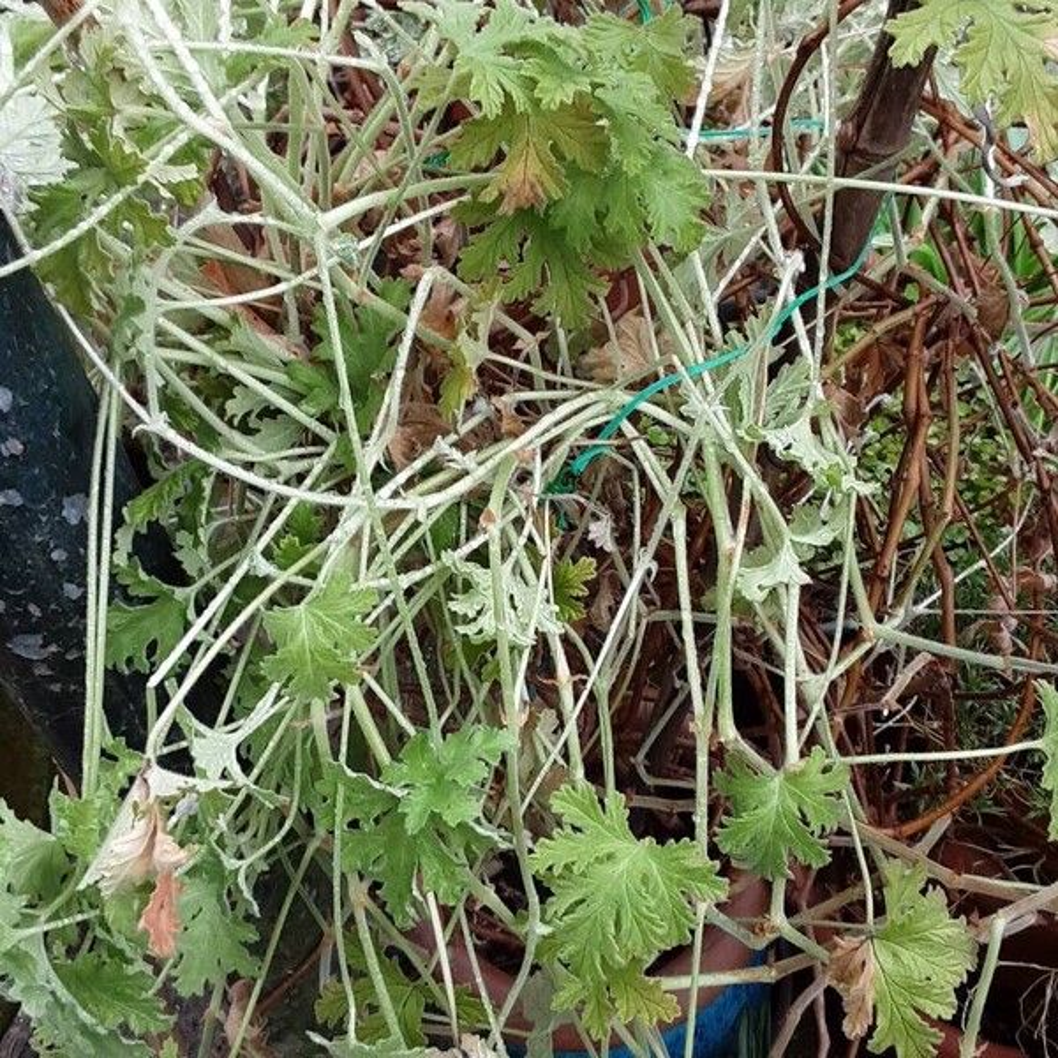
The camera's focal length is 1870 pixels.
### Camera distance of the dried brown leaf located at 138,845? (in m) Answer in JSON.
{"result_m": 0.933}

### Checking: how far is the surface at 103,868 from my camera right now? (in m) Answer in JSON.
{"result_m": 0.939}

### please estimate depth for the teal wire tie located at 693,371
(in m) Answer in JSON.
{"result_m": 1.083}

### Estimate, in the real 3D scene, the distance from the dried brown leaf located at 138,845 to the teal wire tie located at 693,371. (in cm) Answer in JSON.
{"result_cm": 41.1}

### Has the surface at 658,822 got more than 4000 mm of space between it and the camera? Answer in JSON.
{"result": false}

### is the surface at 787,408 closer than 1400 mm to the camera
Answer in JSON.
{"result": true}

